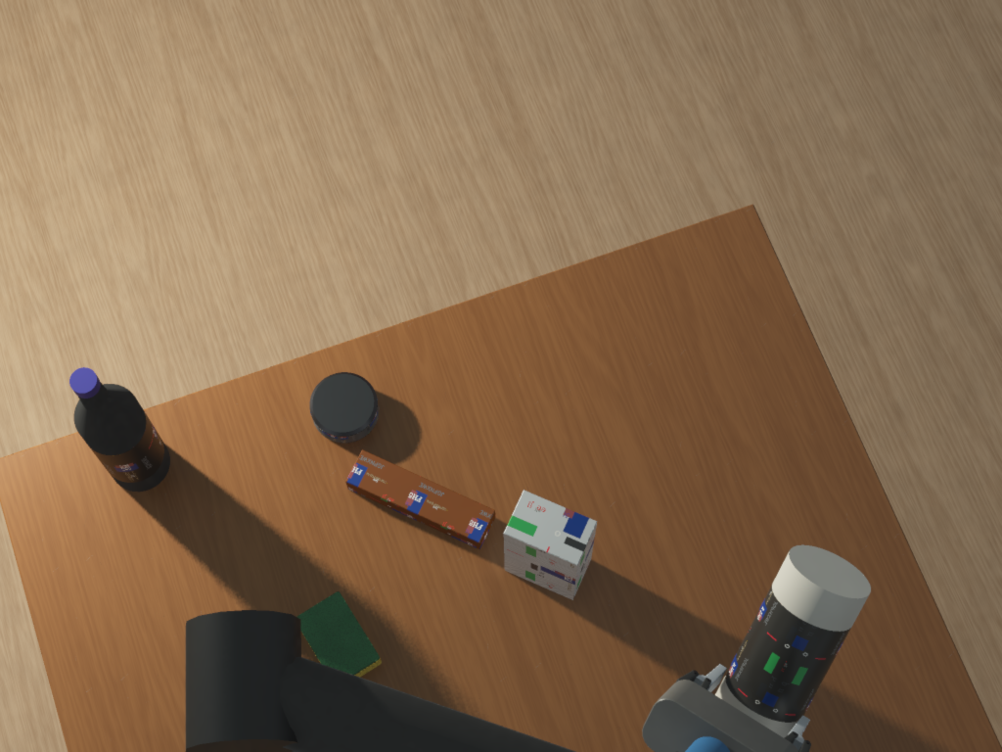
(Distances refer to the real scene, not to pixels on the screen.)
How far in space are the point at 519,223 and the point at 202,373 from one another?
2.180 feet

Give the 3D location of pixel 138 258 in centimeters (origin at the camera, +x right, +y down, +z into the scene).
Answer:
(-69.2, -22.3, 329.0)

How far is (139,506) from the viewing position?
214.1 cm

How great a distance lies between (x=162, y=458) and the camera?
211.9 centimetres

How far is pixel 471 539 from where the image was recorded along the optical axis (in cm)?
208.7

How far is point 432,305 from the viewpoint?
325.2 centimetres

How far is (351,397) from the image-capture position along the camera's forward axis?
2151 mm

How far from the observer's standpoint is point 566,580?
79.40 inches

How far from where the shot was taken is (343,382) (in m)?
2.157

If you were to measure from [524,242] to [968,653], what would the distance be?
1.105 meters

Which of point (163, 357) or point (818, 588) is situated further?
point (163, 357)

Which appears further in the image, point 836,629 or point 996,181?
point 996,181

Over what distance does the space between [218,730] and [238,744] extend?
2.8 cm

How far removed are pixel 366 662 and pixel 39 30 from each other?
1923mm

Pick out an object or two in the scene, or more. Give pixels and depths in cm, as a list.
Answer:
- bottle (118, 432): 196.4 cm
- sponge (339, 636): 204.7 cm

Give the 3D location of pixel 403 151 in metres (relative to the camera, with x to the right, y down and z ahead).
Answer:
(-0.190, -0.438, 3.364)

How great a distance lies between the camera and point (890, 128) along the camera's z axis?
3.372 m

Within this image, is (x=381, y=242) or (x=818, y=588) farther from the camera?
(x=381, y=242)
